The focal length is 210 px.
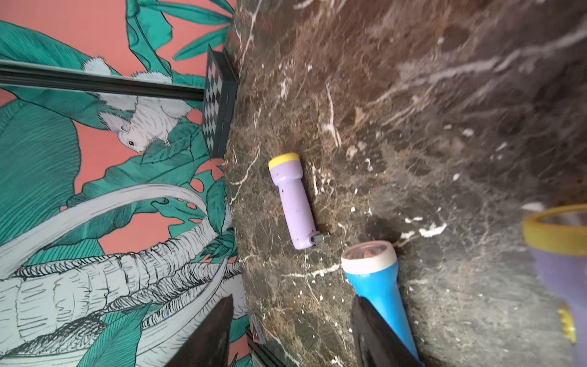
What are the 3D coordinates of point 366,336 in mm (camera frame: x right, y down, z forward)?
(27, 49, 72)

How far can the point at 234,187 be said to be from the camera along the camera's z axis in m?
0.572

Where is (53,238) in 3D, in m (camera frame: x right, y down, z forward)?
(-0.539, 0.105, 0.466)

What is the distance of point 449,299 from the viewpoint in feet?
0.527

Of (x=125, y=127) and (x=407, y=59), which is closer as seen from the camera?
(x=407, y=59)

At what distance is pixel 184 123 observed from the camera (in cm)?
66.3

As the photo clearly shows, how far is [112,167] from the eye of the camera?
54.6 centimetres

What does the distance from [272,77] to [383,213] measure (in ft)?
0.882

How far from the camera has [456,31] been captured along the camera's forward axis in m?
0.139

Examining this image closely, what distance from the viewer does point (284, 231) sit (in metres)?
0.365

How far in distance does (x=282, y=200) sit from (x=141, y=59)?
0.561 m

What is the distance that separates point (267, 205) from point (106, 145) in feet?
1.602

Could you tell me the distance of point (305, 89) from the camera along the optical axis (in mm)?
274

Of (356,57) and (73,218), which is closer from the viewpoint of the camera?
(356,57)

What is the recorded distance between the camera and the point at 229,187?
605 millimetres

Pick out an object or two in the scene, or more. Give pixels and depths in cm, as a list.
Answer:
- blue flashlight (376, 286): 17.1 cm
- purple flashlight (292, 203): 27.7 cm

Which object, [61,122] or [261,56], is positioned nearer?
[261,56]

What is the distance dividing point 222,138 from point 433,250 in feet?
1.716
